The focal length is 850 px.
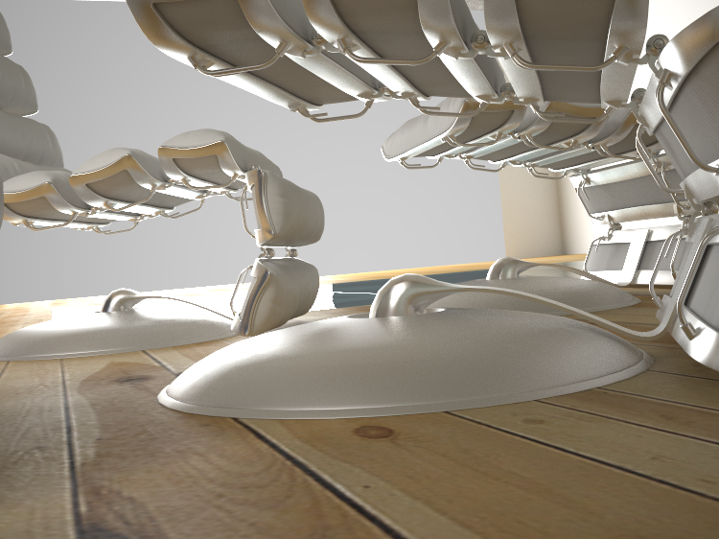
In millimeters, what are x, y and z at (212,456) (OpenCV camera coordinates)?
(-105, 133, 610)

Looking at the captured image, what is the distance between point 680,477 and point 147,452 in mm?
379

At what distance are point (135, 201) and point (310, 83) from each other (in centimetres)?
77

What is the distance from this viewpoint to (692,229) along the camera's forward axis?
1.03 m

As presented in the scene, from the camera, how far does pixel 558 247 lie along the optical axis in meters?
8.47

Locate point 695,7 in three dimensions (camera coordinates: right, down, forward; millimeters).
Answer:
(2600, -2029, 6522)

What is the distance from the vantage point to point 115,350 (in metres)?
1.51

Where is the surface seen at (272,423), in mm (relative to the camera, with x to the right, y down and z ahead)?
(-73, 129, 720)

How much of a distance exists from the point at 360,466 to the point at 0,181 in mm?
544

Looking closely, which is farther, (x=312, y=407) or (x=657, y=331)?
(x=657, y=331)

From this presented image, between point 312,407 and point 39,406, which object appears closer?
point 312,407

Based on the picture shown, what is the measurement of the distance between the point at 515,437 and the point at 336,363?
0.23 meters

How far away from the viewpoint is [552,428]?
0.61 metres

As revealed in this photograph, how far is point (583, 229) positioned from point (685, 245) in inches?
260

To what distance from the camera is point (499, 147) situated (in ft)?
5.84

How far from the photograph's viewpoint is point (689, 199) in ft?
3.34

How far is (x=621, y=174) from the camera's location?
73.3 inches

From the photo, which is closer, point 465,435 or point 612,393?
point 465,435

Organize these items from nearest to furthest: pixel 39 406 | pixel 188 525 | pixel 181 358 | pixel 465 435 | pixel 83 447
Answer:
pixel 188 525 → pixel 465 435 → pixel 83 447 → pixel 39 406 → pixel 181 358

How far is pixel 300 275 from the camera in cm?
172

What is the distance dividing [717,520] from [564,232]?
829 cm

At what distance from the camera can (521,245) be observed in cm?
833

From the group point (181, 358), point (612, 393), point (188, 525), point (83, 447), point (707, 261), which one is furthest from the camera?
point (181, 358)
